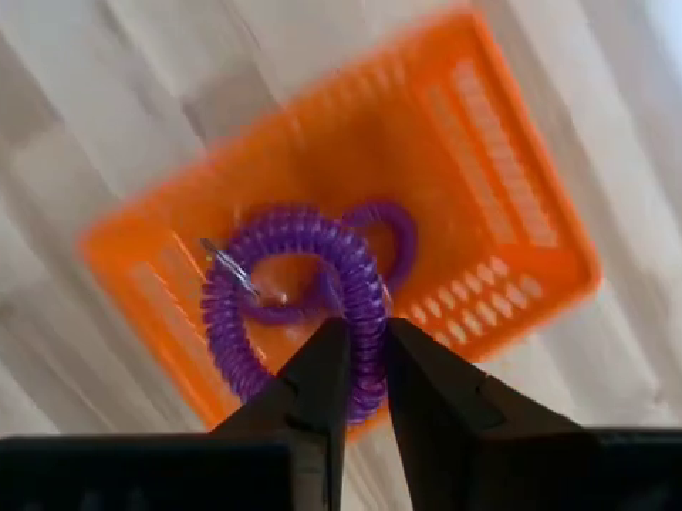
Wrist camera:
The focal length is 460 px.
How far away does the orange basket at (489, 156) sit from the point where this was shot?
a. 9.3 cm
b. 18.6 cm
b.
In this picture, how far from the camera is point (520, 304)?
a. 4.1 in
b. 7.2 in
b.
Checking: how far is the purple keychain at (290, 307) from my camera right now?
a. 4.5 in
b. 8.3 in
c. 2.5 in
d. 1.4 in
b.
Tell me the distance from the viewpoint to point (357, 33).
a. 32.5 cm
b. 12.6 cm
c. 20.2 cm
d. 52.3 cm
c.
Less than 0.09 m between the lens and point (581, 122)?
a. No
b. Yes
a.
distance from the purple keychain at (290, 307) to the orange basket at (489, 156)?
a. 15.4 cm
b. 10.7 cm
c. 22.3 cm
b.
